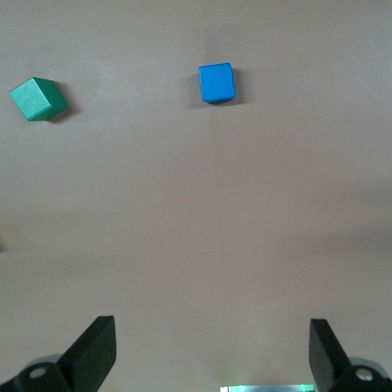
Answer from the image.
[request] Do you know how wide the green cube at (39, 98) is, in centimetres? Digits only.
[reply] 7
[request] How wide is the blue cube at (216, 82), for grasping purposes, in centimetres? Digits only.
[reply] 5
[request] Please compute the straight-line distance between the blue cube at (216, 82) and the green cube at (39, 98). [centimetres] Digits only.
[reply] 27
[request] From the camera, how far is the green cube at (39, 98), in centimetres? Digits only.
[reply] 50
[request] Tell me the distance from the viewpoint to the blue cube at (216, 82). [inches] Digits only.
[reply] 19
